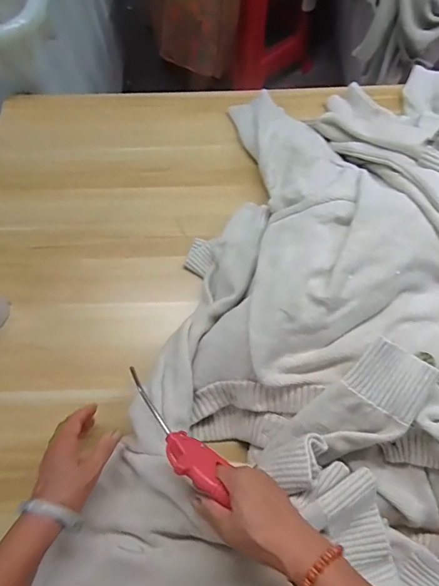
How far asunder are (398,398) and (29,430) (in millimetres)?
475

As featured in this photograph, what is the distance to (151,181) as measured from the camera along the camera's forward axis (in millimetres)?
737

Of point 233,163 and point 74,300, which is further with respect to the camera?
point 233,163

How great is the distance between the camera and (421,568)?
0.469 meters

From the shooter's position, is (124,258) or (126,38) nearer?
(124,258)

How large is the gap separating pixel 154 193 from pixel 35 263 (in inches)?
8.74

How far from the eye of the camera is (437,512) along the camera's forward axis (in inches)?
19.25

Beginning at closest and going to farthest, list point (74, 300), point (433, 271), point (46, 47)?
point (433, 271), point (74, 300), point (46, 47)

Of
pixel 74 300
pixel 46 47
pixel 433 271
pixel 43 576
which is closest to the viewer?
pixel 43 576

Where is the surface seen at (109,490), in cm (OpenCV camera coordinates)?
(-13.3, 23.9, 49.8)

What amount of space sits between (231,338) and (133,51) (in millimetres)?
1585

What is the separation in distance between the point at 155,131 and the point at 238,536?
2.270 ft

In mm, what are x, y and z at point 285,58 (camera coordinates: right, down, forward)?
(265, -942, 1657)

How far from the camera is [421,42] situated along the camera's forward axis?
1016mm

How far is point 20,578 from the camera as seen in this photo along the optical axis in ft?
1.272

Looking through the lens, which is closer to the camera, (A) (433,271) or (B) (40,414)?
(A) (433,271)

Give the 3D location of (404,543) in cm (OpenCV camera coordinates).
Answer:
(21.1, 28.5, 46.8)

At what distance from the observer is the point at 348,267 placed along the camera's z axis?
493mm

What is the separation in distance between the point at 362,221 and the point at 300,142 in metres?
0.245

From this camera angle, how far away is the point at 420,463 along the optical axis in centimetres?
48.5

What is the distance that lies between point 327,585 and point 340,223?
38.3cm

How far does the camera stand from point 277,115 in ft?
2.465

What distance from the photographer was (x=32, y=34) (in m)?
0.799
